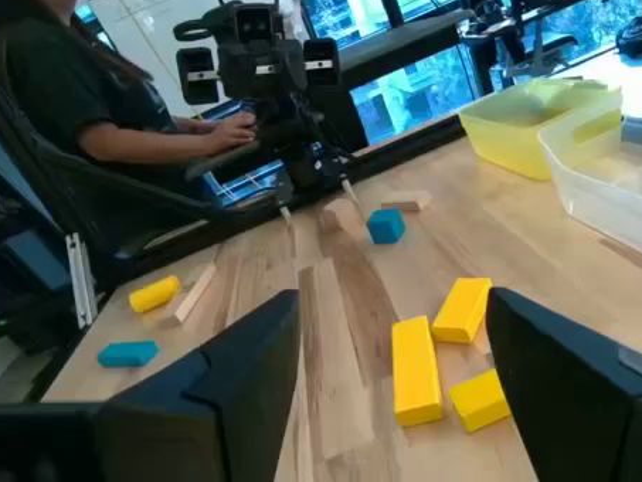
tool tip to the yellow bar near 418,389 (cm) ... 21.0
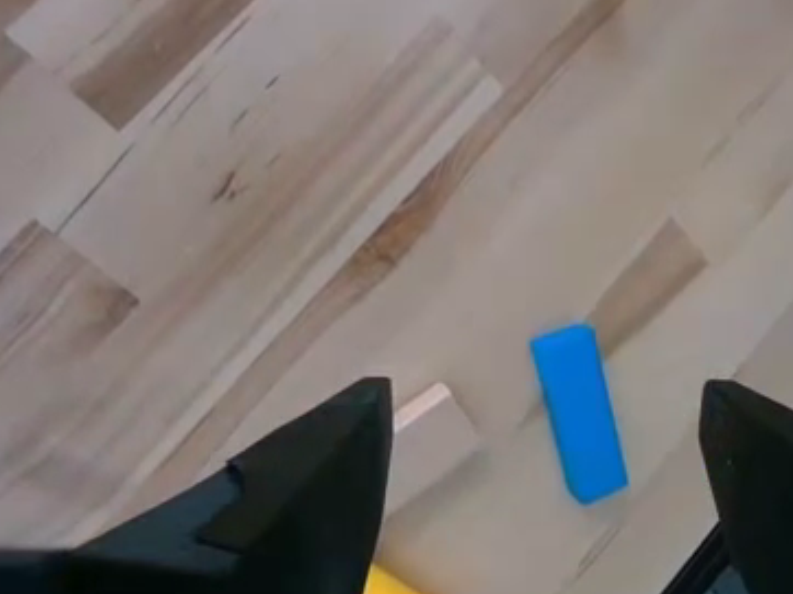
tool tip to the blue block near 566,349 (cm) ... 19.2
